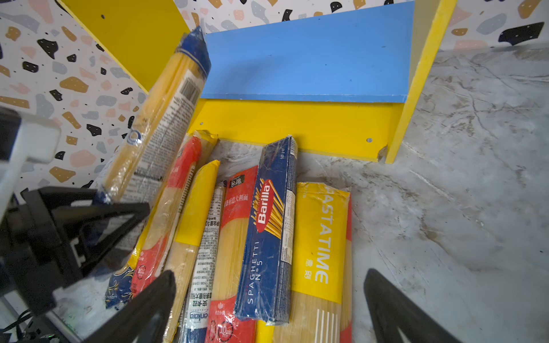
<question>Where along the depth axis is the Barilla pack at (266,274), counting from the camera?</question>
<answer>Roughly 23.6 cm.</answer>
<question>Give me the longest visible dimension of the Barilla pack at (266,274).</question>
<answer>Roughly 25.7 cm.</answer>
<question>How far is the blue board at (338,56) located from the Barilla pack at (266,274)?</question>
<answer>Roughly 30.8 cm.</answer>
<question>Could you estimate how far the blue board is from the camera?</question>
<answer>Roughly 29.3 cm.</answer>
